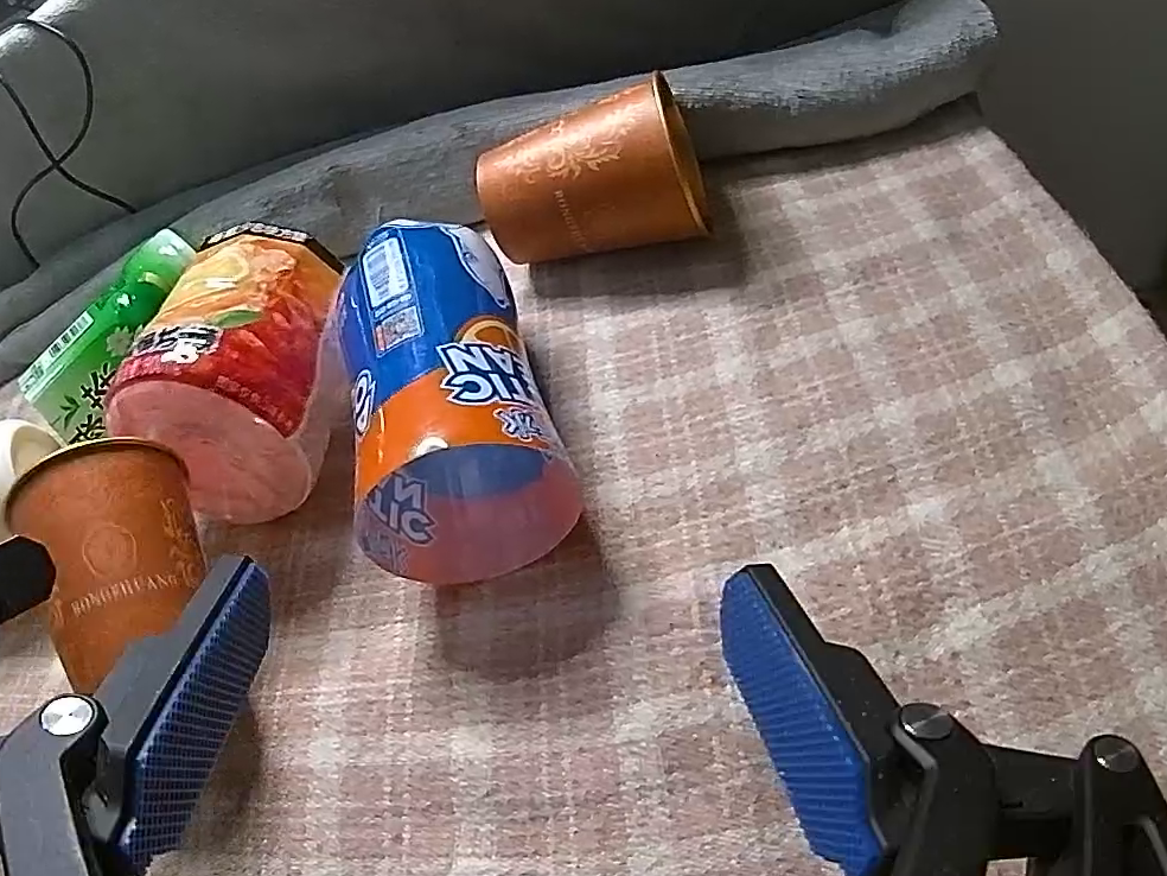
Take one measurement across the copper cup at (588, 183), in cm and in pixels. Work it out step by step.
Actual span ≈ 5.6 cm
Edge pixels: (565, 115), (611, 249)
Span in pixels = √((611 - 565)² + (249 - 115)²) = 142 px
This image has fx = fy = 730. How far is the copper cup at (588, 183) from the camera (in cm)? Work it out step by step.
Distance from the camera = focal length × actual span / span in pixels = 730 × 5.6 / 142 = 28.8 cm
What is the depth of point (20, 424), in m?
0.286
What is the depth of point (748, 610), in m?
0.105
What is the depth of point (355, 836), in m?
0.176
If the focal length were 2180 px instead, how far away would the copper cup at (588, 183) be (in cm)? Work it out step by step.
Distance from the camera = focal length × actual span / span in pixels = 2180 × 5.6 / 142 = 86.0 cm
